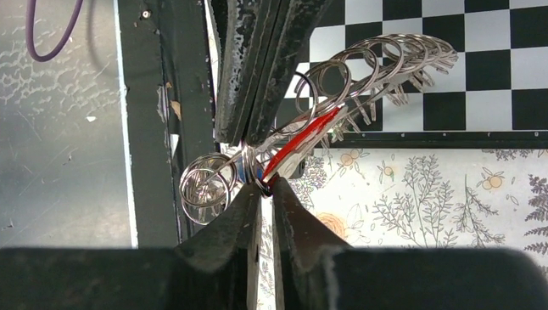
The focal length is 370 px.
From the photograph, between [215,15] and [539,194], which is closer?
[215,15]

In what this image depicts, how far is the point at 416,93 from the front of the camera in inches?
13.29

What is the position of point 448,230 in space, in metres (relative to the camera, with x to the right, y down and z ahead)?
(0.162, 0.070, 0.346)

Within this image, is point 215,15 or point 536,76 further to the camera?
point 536,76

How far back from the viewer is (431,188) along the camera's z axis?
0.351 m

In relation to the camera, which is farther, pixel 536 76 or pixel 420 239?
pixel 420 239

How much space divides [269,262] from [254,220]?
0.307 meters

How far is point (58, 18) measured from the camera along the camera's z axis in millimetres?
501

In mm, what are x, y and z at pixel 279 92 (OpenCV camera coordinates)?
(1, -17, 101)

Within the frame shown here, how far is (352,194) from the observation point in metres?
0.373

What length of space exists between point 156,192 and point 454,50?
353 millimetres

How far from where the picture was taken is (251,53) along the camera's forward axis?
9.4cm

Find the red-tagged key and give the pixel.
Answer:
(303,138)

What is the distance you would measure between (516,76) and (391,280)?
13.87 inches

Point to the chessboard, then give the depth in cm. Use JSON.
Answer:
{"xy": [499, 17], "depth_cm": 31.7}

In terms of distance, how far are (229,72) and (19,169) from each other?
1.796 ft

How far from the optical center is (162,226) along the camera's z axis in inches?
17.28

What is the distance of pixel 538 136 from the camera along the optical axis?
0.308 metres

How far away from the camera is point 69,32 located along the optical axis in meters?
0.475
